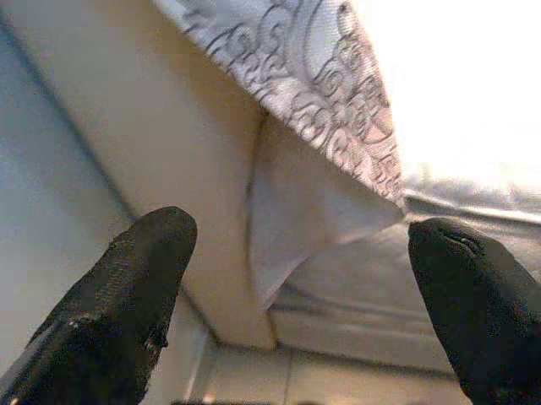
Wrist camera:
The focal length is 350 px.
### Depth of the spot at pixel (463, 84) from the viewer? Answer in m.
About 0.342 meters.

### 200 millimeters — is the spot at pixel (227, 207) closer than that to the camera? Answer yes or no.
No.

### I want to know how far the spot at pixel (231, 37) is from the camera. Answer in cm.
About 16.7 centimeters.

